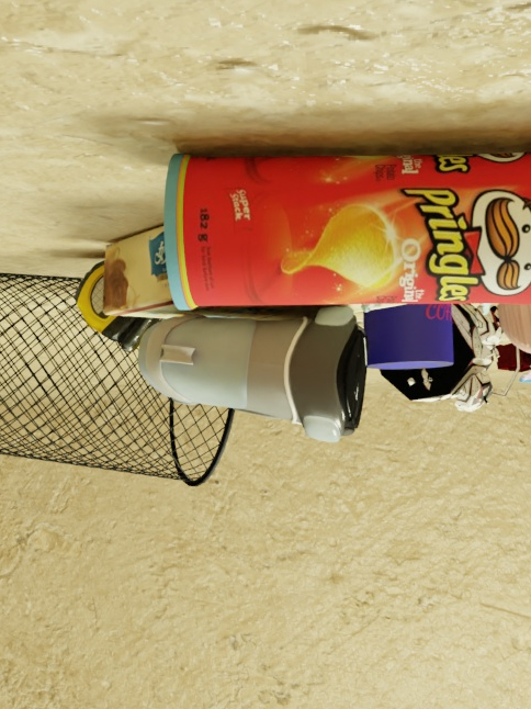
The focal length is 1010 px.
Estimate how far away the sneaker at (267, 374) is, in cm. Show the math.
Opposite edges: (139, 370), (365, 355)
True span parallel to the image plane ≈ 17.2 cm
Apparent span = √((365 - 139)² + (370 - 355)²) = 226 px
Depth = focal length × true span / apparent span = 1010 × 17.2 / 226 = 76.9 cm
